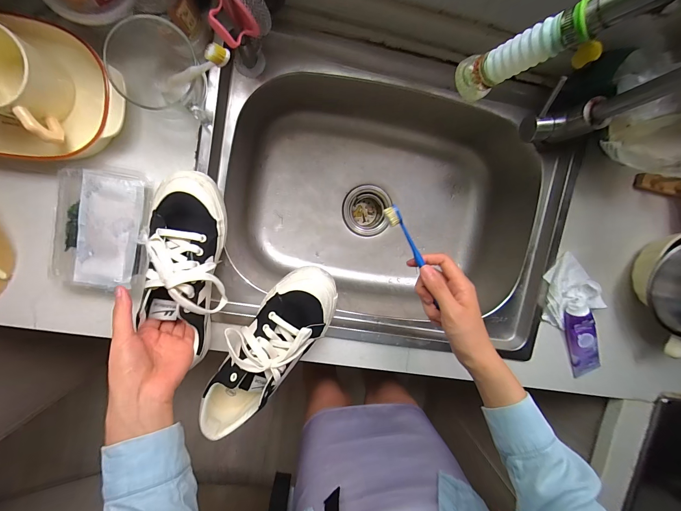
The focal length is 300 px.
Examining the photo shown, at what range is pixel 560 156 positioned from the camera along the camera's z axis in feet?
1.66

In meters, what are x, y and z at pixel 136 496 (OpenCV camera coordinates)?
(-0.189, 0.224, 0.275)

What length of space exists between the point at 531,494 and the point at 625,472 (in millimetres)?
528

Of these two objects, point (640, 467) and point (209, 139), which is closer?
point (209, 139)

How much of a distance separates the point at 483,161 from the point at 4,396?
1127 mm

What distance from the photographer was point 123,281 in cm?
42.0

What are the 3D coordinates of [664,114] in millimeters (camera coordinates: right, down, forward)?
(431, -187, 392)

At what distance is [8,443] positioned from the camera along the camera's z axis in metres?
1.40

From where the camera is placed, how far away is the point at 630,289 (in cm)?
52.9

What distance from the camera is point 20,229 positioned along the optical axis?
16.52 inches

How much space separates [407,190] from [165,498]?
2.067 ft

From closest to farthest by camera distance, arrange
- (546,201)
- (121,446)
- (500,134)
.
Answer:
1. (121,446)
2. (546,201)
3. (500,134)

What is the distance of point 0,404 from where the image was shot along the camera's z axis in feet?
2.06

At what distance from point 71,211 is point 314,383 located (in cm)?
66.3

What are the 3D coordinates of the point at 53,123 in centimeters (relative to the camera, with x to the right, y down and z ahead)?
(-37.0, -17.0, 38.1)

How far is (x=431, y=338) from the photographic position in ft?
1.60

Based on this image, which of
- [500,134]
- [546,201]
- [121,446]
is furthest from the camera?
[500,134]

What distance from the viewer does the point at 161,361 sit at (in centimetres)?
34.4

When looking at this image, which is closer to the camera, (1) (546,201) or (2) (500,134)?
(1) (546,201)

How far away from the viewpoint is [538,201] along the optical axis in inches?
20.51

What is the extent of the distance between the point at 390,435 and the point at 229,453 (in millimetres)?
1121

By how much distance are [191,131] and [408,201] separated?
0.45 meters
